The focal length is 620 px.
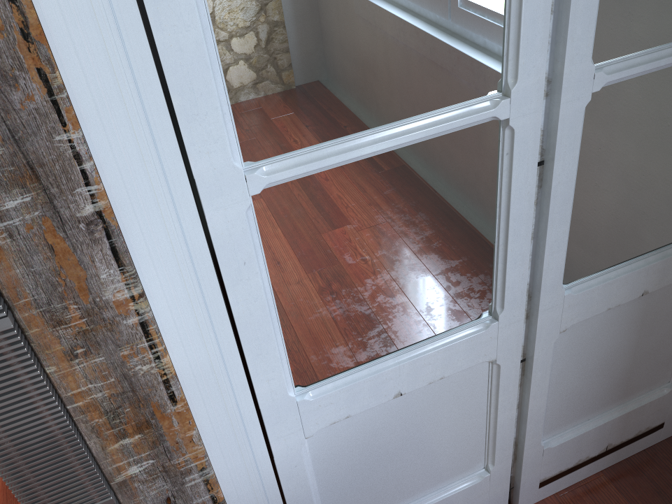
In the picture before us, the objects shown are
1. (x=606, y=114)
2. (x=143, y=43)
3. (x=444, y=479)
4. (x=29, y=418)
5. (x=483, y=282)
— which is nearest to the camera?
(x=143, y=43)

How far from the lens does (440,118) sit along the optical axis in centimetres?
87

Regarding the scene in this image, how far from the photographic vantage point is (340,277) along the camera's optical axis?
38.2 inches

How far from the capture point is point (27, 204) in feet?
2.30

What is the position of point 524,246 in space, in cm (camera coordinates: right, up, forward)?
(33, 1, 107)

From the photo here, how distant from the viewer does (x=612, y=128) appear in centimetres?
102

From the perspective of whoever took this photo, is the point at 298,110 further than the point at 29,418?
No

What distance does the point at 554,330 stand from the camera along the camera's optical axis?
1248 mm

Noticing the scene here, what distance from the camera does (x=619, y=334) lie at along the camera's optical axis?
4.54 feet

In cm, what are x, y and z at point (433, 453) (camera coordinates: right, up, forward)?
(21, -43, 136)

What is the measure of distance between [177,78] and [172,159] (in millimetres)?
100

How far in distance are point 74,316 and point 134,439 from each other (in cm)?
26

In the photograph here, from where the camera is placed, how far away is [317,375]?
1.07 meters

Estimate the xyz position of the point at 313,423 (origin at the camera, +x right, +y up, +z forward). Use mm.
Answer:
(-40, -303, 1118)

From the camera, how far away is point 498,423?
1.36 meters

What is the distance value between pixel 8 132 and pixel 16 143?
0.01 metres

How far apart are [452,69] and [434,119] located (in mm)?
72

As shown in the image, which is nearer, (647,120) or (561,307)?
(647,120)

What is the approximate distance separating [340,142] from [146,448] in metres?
0.57

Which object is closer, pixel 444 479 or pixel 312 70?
pixel 312 70

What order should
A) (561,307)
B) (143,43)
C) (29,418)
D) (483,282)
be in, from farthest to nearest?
1. (561,307)
2. (483,282)
3. (29,418)
4. (143,43)

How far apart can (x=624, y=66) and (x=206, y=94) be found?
647mm

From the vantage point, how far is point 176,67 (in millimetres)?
683
